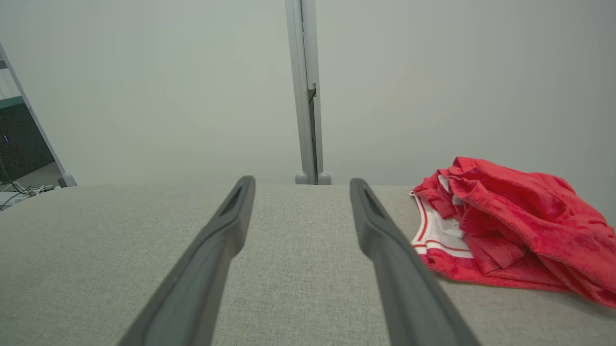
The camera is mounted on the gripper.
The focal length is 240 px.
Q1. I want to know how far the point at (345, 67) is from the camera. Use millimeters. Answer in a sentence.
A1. The z-distance from the camera to the point at (345, 67) is 603 mm.

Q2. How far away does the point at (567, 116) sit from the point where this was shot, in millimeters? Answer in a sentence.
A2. The range from the camera to the point at (567, 116) is 566 mm.

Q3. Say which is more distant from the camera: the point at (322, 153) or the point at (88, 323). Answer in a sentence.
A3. Of the point at (322, 153) and the point at (88, 323), the more distant from the viewpoint is the point at (322, 153).

